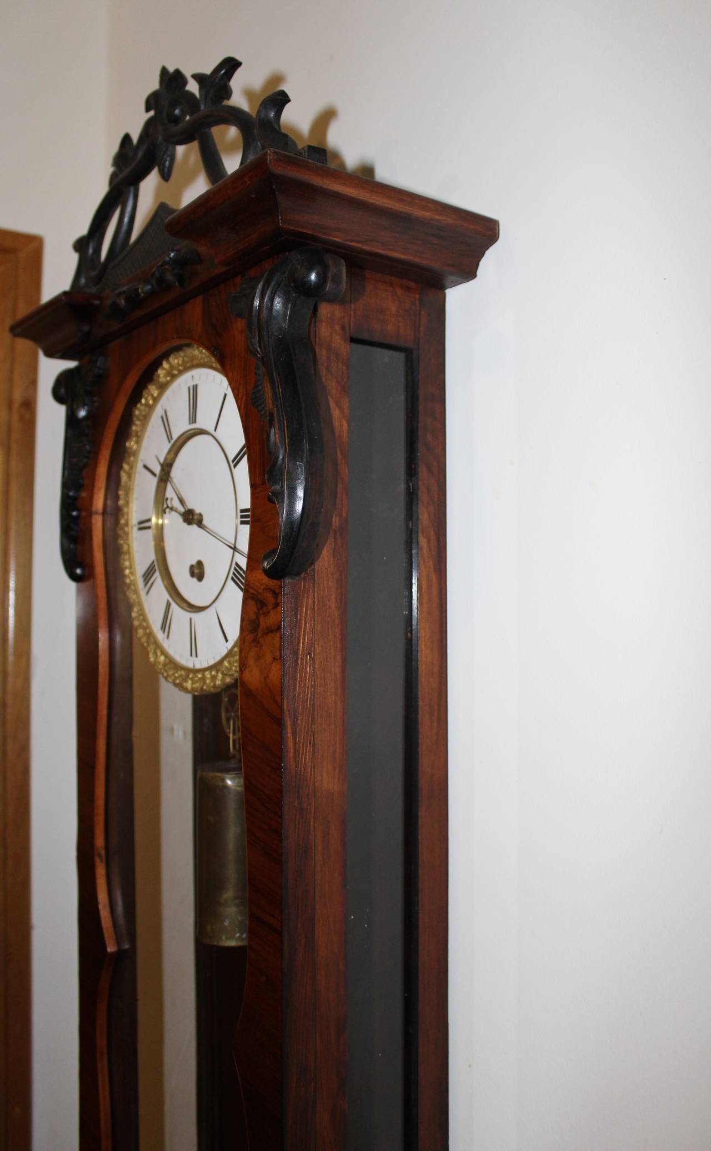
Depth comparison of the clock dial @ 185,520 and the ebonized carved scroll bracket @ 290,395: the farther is the clock dial.
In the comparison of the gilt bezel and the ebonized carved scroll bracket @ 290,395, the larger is the gilt bezel.
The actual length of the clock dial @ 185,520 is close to 19.6 cm.
